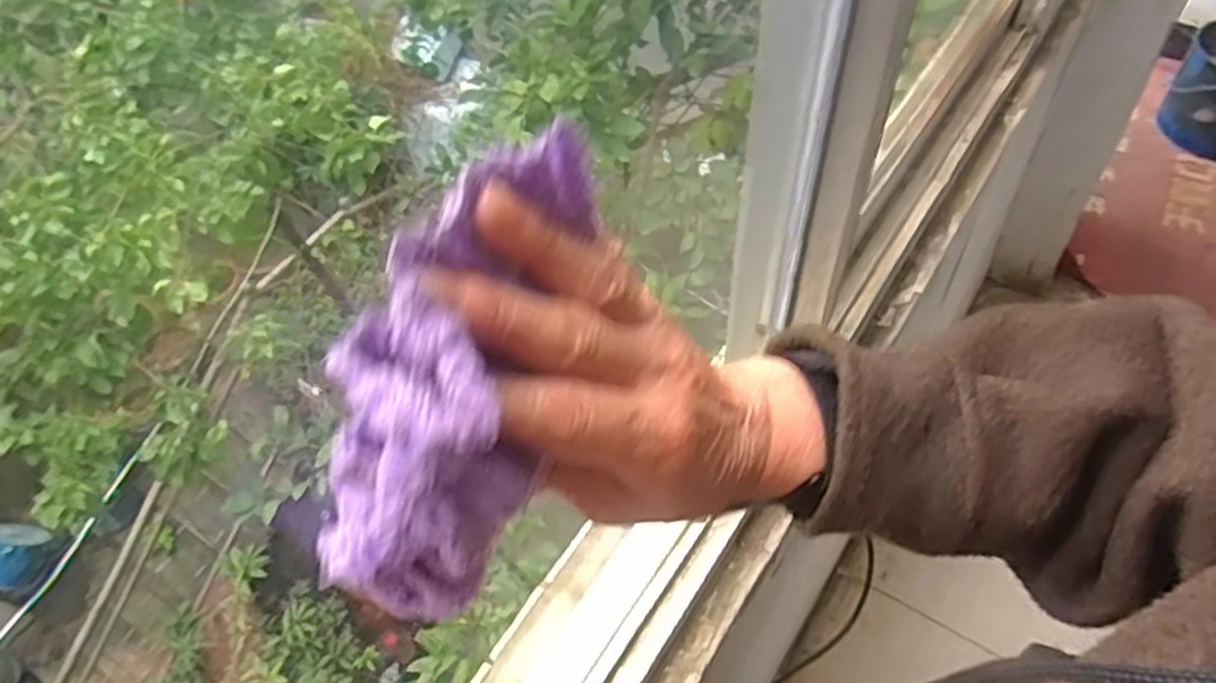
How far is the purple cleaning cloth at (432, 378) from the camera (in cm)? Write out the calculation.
Opposite edges: (552, 125), (429, 624)
Real size ≈ 12.6 cm
Size in pixels = √((552 - 429)² + (624 - 125)²) = 514 px
Focal length ≈ 790 px
Distance from the camera = focal length × real size / size in pixels = 790 × 12.6 / 514 = 19.4 cm
